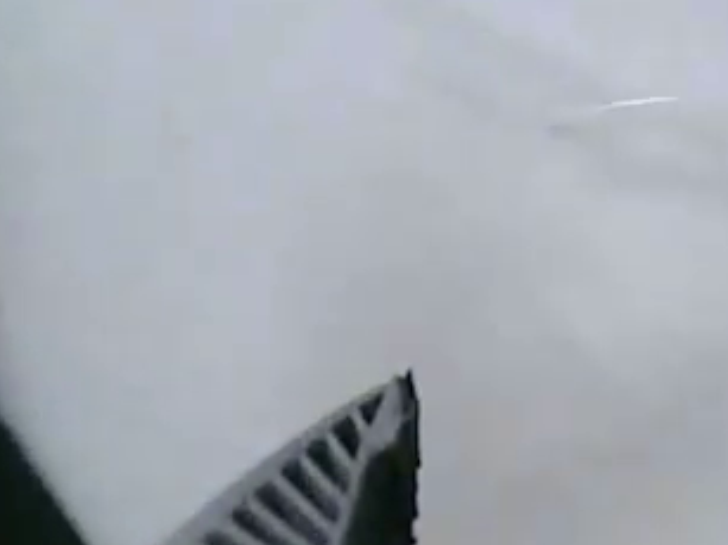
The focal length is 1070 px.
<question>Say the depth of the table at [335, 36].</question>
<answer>28.0 centimeters</answer>
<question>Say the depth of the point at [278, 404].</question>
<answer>29.7 centimeters</answer>
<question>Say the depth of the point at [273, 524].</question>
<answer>10.6 centimeters</answer>
